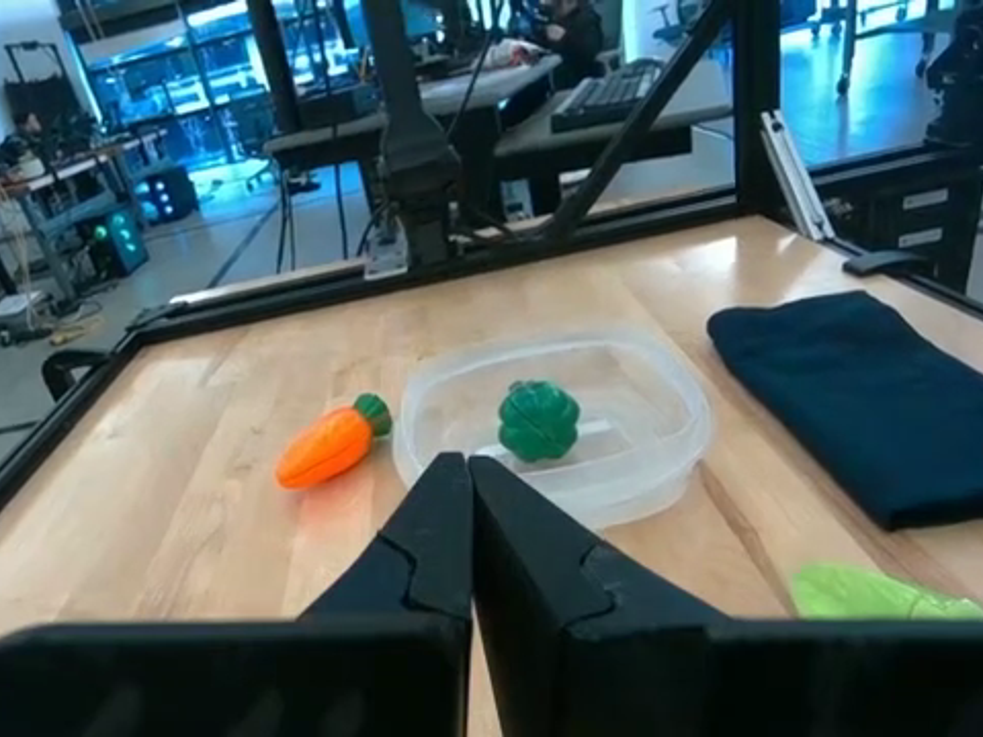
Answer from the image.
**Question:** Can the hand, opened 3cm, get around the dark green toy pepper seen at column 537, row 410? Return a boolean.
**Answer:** false

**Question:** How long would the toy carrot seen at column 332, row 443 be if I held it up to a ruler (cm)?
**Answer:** 8.9cm

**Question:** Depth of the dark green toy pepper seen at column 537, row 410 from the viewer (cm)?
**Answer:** 39.4cm

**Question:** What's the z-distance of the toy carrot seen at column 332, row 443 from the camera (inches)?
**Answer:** 17.5in

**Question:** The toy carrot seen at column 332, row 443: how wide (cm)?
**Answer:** 3.8cm

